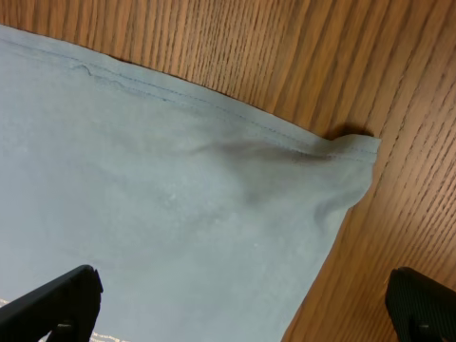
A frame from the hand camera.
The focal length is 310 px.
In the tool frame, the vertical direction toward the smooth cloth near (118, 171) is down.
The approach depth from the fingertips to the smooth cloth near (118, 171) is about 12.7 cm.
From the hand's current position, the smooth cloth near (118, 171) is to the left.
